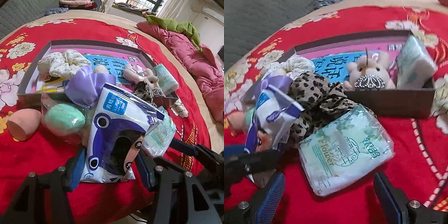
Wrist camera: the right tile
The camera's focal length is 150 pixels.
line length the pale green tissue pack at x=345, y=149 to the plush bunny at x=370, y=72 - 9 centimetres.
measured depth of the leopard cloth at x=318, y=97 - 14 centimetres.
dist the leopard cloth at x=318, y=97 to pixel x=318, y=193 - 9 centimetres.
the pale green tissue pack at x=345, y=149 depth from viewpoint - 12 centimetres.
